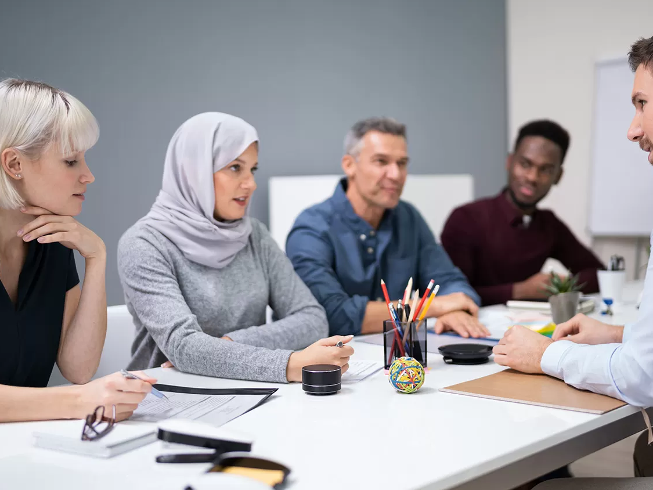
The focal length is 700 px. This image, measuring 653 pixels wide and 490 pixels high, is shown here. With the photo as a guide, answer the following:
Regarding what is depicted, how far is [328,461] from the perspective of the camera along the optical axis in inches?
39.9

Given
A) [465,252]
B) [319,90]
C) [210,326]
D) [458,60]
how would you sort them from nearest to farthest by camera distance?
1. [210,326]
2. [465,252]
3. [319,90]
4. [458,60]

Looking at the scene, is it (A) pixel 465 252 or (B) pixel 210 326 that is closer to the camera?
(B) pixel 210 326

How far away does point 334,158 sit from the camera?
4264mm

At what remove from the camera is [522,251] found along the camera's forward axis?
3340 mm

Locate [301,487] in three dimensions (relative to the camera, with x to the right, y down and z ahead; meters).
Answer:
(-0.03, 0.32, 0.93)

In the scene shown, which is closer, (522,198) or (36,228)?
(36,228)

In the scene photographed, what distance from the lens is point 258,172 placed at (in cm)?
390

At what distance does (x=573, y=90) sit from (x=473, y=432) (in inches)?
170

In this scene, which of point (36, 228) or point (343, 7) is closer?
point (36, 228)

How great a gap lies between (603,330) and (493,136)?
3953mm

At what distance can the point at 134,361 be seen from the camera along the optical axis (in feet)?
6.29

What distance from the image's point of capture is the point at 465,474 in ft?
3.16

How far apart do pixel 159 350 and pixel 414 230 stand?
1.23m

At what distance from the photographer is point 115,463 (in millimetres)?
1042

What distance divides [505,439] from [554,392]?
0.28 meters

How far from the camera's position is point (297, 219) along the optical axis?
2.55m

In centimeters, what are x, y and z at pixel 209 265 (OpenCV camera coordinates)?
(-32, 5, 191)

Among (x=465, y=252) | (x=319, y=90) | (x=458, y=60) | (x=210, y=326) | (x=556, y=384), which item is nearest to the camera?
(x=556, y=384)

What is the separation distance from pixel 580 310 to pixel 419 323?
89cm

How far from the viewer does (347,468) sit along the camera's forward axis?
3.23ft

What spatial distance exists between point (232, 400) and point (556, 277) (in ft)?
4.05

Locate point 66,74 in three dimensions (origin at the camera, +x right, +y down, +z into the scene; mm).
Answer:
(-1139, -750, 3122)
